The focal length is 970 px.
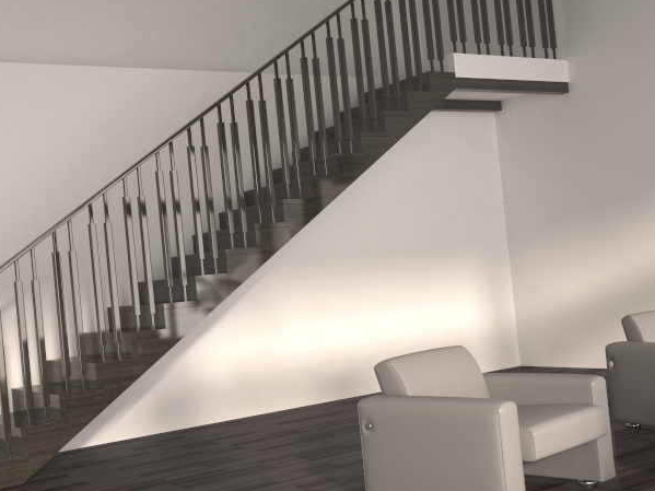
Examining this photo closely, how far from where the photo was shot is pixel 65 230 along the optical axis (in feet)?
24.5

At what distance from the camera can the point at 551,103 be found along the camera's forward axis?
9.75 metres

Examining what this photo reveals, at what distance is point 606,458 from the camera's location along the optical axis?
4.79 metres

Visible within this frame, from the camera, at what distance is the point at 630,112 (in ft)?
29.6

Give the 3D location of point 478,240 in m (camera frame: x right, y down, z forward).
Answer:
(1.55, -0.06, 10.08)

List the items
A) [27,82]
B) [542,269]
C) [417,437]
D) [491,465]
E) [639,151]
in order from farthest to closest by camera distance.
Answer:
[542,269] > [639,151] > [27,82] > [417,437] > [491,465]

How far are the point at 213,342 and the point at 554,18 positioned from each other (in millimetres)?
4658

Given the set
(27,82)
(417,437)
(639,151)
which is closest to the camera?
(417,437)

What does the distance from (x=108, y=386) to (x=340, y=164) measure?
8.63 ft

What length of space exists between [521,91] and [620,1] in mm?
1179

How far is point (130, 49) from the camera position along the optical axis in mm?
9022

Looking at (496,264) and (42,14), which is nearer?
(42,14)

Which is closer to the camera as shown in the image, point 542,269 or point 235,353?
point 235,353

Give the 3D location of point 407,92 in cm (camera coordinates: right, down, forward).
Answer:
(68, -130, 832)

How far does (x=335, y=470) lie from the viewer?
225 inches

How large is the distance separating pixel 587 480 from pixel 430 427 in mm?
989

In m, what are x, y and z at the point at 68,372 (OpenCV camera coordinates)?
(-1.73, 0.85, 6.37)

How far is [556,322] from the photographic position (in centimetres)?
987

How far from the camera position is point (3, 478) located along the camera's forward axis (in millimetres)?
6058

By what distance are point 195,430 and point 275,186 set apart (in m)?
2.10

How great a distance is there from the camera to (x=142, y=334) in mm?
6697

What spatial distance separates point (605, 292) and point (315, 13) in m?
4.13

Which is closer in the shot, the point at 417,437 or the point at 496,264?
the point at 417,437
